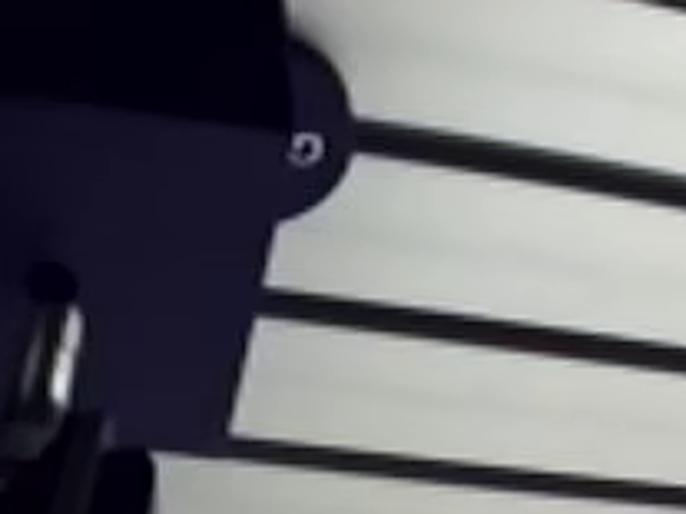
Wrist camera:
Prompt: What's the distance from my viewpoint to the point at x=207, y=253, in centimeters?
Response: 21.7 centimetres

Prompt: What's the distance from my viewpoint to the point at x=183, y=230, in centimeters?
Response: 21.4 centimetres

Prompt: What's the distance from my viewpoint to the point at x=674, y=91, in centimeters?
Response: 28.6 centimetres

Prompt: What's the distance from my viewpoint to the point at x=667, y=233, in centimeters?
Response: 30.9 centimetres

